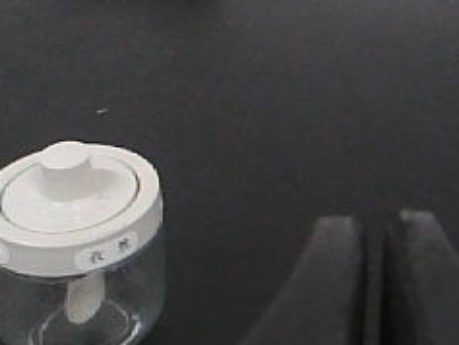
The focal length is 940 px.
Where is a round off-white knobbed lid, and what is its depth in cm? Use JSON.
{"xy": [74, 208], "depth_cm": 42.1}
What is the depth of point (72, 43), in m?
0.74
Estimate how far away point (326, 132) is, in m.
0.64
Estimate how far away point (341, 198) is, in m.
0.58
